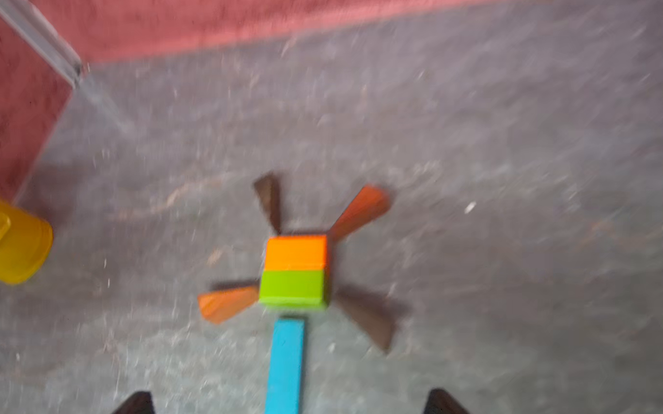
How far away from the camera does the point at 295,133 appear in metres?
0.422

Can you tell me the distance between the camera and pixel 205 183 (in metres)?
0.411

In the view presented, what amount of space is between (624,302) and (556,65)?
0.793ft

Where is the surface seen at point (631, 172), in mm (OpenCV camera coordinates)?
(260, -27, 333)

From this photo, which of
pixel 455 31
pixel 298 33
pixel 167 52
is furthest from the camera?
pixel 167 52

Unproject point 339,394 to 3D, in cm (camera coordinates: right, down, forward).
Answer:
(0.5, 15.2, 27.8)

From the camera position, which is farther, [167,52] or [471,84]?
[167,52]

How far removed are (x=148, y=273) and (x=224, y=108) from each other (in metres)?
0.244

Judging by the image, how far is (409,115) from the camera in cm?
40.5

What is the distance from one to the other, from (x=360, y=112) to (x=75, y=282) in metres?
0.414

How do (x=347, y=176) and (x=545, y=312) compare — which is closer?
(x=545, y=312)

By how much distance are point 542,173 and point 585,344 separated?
5.72 inches

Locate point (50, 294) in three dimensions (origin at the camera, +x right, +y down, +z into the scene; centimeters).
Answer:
(-36.6, 10.5, 37.0)

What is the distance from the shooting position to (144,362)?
31.2cm

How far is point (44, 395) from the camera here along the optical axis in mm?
309

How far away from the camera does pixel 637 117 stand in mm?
357

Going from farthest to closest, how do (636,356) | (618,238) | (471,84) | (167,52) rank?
(167,52) > (471,84) > (618,238) > (636,356)

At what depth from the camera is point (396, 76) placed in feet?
1.431

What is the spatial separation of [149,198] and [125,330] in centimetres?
16.5

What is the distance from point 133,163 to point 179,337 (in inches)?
10.47

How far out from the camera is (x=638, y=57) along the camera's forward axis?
0.388m

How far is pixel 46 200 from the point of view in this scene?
44.9cm

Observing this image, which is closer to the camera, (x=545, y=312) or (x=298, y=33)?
(x=545, y=312)
